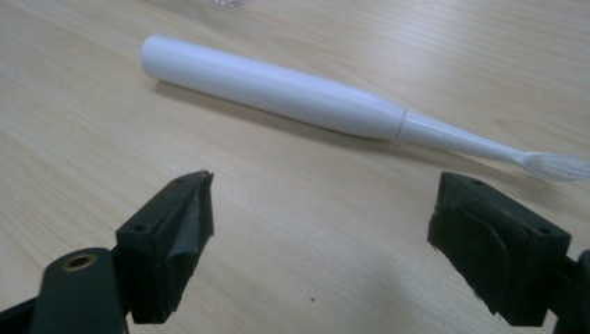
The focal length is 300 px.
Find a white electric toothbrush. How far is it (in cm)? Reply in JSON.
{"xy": [298, 95], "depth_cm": 16.0}
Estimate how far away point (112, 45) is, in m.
0.207
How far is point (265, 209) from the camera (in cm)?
14.5
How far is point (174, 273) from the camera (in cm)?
6.9
